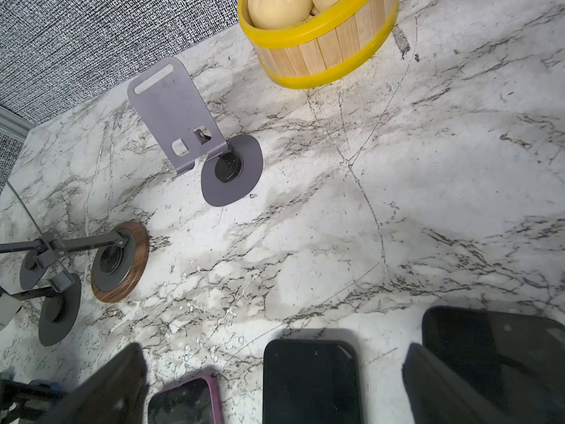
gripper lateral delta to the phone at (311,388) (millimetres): right 24
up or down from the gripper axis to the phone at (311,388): down
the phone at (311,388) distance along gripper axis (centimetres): 5.3
